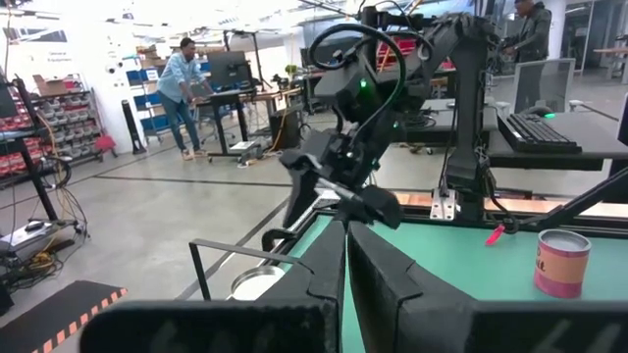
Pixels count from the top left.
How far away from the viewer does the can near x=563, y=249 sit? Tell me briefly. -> The estimated depth of the can near x=563, y=249 from the camera is 48.2 centimetres.
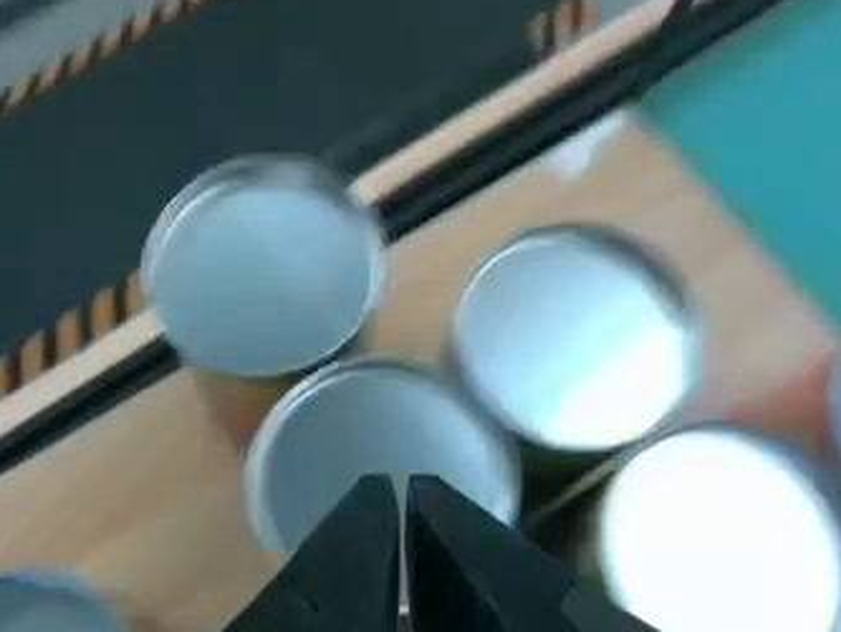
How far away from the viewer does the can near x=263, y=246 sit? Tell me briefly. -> The estimated depth of the can near x=263, y=246 from the camera is 24.5 centimetres.
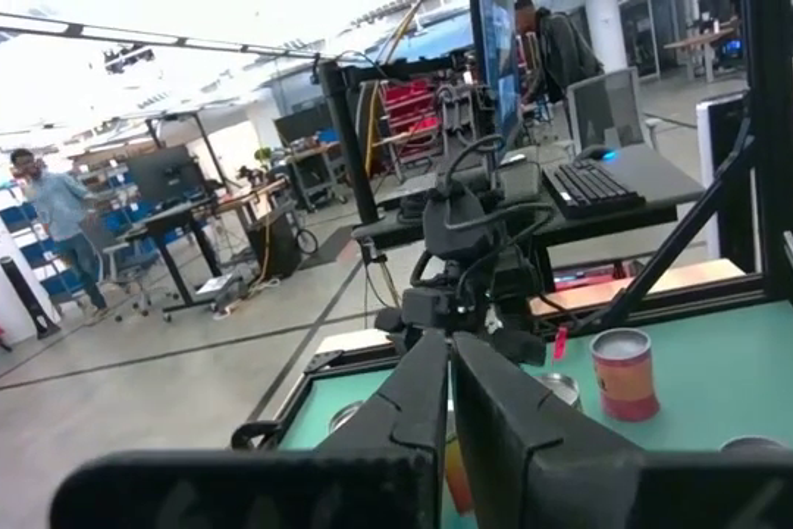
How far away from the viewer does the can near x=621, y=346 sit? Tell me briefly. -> The estimated depth of the can near x=621, y=346 from the camera is 53.5 centimetres.
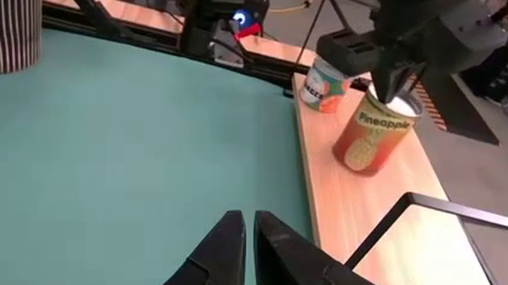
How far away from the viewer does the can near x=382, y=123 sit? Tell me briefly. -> The estimated depth of the can near x=382, y=123 from the camera is 45.0 centimetres.
